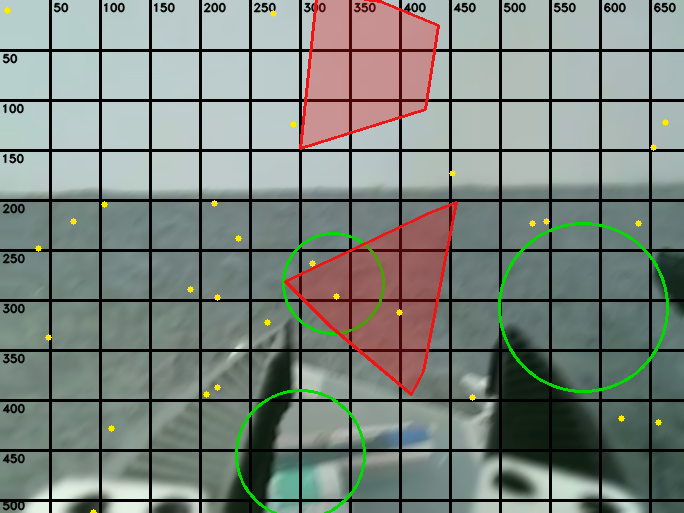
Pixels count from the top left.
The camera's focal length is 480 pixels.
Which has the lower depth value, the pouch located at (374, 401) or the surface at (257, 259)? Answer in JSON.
{"result": "pouch located at (374, 401)"}
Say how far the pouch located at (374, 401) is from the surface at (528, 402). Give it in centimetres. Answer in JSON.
{"result_cm": 20.8}
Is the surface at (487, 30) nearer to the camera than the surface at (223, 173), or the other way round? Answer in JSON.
{"result": "surface at (487, 30)"}
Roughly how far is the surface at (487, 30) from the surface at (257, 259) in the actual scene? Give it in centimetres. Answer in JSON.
{"result_cm": 28.2}
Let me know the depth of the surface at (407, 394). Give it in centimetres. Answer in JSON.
{"result_cm": 30.4}
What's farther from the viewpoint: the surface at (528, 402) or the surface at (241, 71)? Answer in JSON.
{"result": "surface at (241, 71)"}
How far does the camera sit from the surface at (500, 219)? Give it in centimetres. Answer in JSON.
{"result_cm": 45.3}
